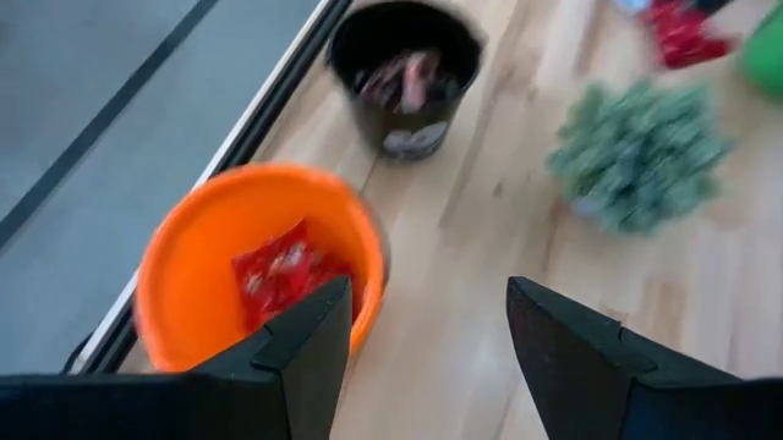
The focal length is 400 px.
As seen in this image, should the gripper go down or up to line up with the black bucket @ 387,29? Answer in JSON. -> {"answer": "up"}
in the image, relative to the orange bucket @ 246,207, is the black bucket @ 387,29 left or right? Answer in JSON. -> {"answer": "right"}
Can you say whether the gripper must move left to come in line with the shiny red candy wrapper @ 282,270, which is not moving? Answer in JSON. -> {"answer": true}
